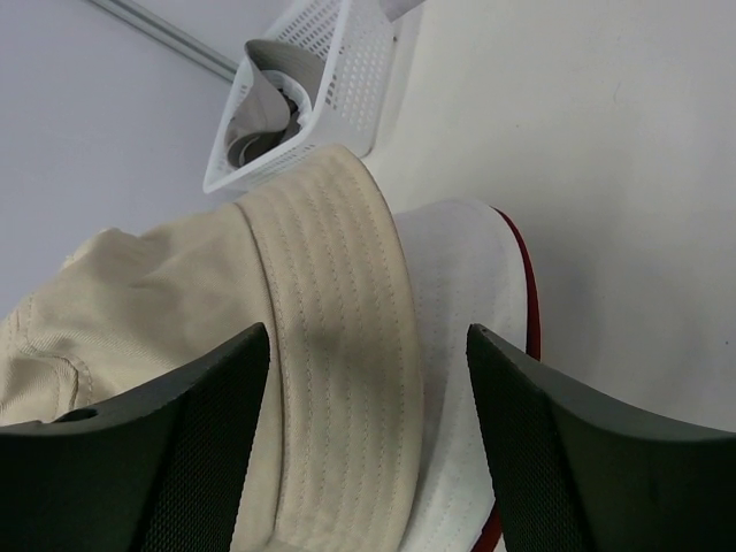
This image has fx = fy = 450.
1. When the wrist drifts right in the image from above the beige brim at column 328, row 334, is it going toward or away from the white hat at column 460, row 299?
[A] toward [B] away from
A
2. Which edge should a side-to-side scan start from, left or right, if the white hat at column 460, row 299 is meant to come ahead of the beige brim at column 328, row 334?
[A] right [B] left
A
